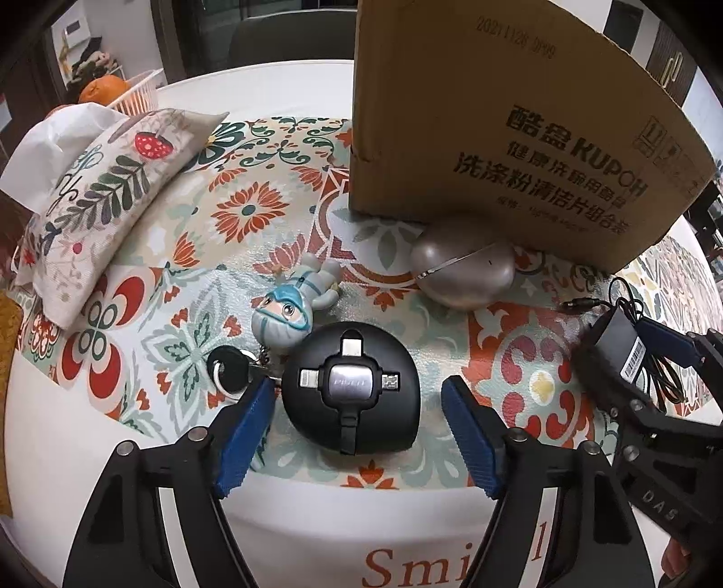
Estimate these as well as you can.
Query: Work out how far the black key at pixel x=228, y=369 is from the camera's viewpoint. Answer in centimetres. Round it. Spell it out.
Result: eleven centimetres
Query: Checking: how far is the cardboard box at pixel x=497, y=113 from my camera right now? Answer in centimetres. Round it. Spell it out.
Result: eight centimetres
Query: Which of the point at x=406, y=525 or the patterned mat at pixel x=253, y=190 is the shorter distance from the camera?
Result: the point at x=406, y=525
Query: Of the two, the point at x=372, y=201 and the worktop at pixel x=289, y=511, which is closest to the camera?
Result: the worktop at pixel x=289, y=511
Query: what's the real distance the point at x=560, y=288 to the worktop at pixel x=289, y=511
Answer in centimetres. Round it. Spell it out.
Result: twenty centimetres
Query: 20 centimetres: is the silver egg-shaped case at pixel x=463, y=274 farther than that from the camera? Answer yes or no.
Result: no
Query: Estimate the distance that separates the cardboard box at pixel x=497, y=113 and the black key at pixel x=228, y=369. Answer in centimetres. Round it. Spell it out.
Result: sixteen centimetres
Query: how far away is the point at x=241, y=364 from the camera in this shot
Answer in centimetres. Round it. Spell it out.
Result: eleven centimetres
